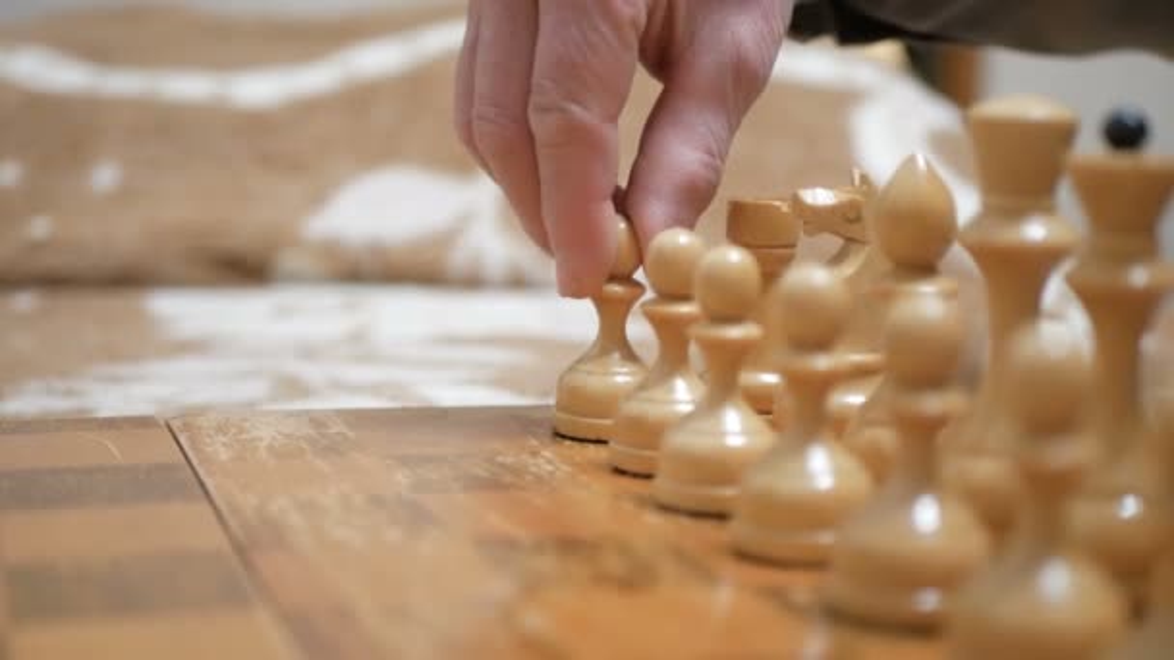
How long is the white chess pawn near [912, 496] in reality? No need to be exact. Somewhere around 5 centimeters.
